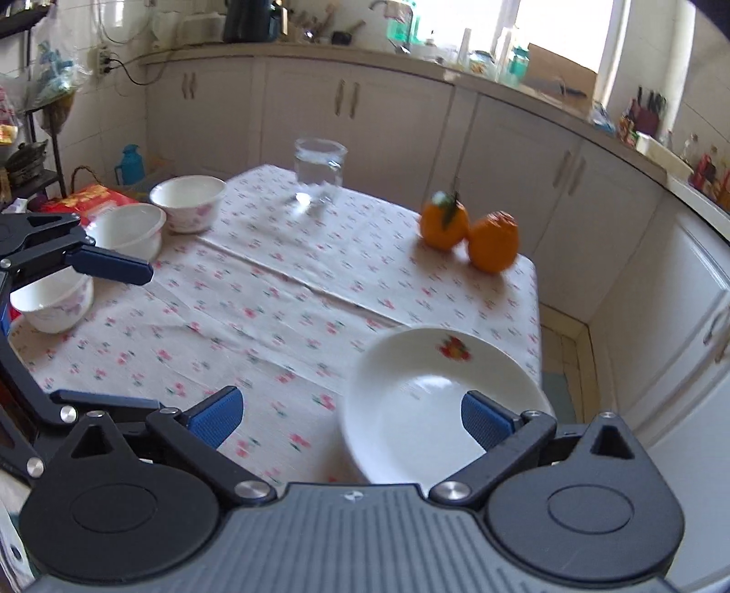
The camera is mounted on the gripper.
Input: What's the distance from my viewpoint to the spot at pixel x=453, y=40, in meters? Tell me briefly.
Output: The spot at pixel x=453, y=40 sits 1.158 meters from the camera.
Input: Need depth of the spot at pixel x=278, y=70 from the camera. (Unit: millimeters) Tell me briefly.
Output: The range from the camera to the spot at pixel x=278, y=70 is 1080 millimeters.
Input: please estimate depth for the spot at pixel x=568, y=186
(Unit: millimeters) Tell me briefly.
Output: In this image, the depth of the spot at pixel x=568, y=186 is roughly 943 millimeters.
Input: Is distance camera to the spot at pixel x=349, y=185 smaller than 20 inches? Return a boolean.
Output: False
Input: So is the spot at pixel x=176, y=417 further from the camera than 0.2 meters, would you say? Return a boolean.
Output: False
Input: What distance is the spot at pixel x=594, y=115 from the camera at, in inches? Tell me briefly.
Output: Relative to the camera, the spot at pixel x=594, y=115 sits at a depth of 39.7 inches.
